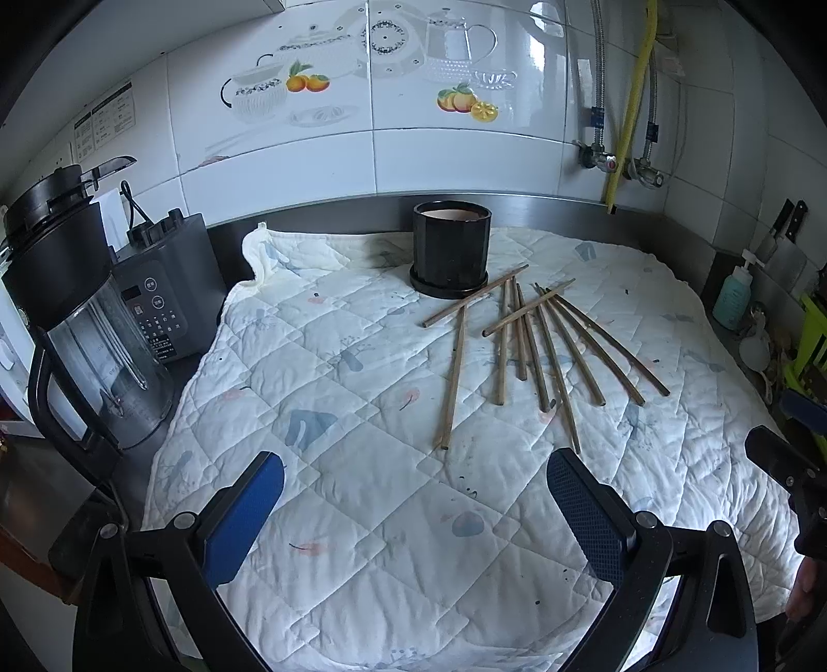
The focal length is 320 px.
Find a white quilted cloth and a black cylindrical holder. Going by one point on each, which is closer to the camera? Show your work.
White quilted cloth: at (394, 554), depth: about 18.7 cm
Black cylindrical holder: at (452, 232), depth: about 36.2 cm
Comparison: 18.7 < 36.2
Answer: white quilted cloth
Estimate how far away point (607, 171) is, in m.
0.399
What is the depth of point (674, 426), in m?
0.244
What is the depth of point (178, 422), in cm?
26.5
